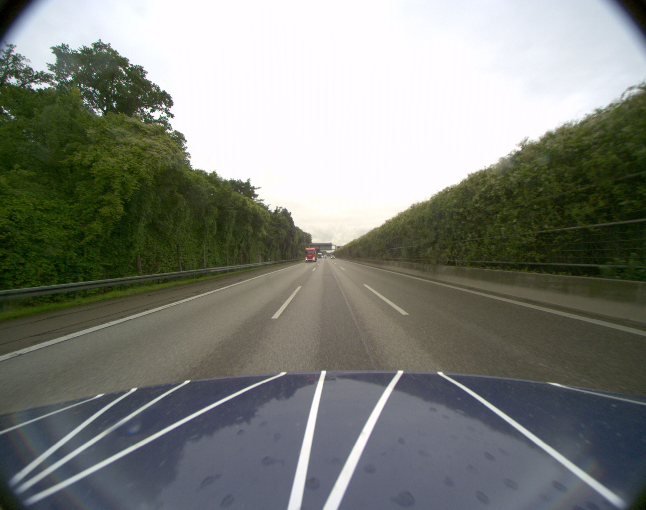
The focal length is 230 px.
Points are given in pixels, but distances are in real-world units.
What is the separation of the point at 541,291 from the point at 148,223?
60.3 ft

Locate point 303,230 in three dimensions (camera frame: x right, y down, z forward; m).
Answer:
(-6.85, -8.77, 74.12)

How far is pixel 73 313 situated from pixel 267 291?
6567 millimetres

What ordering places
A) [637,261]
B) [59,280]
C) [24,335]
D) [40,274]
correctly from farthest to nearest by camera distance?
[59,280], [40,274], [24,335], [637,261]

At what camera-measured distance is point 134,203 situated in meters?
12.2

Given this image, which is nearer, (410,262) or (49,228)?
(49,228)

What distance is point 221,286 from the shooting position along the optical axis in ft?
44.7

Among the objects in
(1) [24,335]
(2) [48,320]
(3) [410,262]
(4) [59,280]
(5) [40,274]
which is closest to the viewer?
(1) [24,335]

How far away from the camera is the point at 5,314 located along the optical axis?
22.8 feet

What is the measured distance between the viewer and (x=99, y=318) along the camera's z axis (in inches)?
265

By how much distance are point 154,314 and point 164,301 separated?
2.21 metres

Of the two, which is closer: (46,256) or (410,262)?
(46,256)

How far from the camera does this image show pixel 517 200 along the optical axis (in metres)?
8.10

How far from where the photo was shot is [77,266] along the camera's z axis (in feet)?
33.8

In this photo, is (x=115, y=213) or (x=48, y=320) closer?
(x=48, y=320)

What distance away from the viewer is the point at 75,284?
1062 centimetres

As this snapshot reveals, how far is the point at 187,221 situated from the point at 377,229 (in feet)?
68.5

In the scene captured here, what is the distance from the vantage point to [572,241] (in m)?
6.26

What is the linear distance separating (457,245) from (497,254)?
8.06ft

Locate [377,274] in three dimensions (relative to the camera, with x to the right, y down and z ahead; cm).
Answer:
(432, 136, 1830)

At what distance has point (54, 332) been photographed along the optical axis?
5554mm

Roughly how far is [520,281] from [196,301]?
11.4 m

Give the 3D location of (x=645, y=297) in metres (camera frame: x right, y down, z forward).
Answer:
(6.03, 0.75, 4.26)
